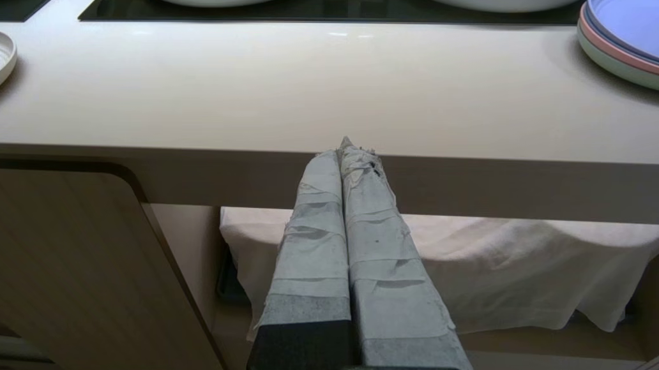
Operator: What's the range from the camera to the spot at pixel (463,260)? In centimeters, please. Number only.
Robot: 67.6
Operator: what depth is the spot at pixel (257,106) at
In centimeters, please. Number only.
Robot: 43.6
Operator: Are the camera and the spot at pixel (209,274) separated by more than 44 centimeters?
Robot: yes
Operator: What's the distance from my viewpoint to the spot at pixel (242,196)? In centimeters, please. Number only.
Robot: 43.4
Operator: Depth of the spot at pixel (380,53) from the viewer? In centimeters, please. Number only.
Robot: 51.7
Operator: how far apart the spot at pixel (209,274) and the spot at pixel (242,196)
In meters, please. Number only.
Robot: 0.350
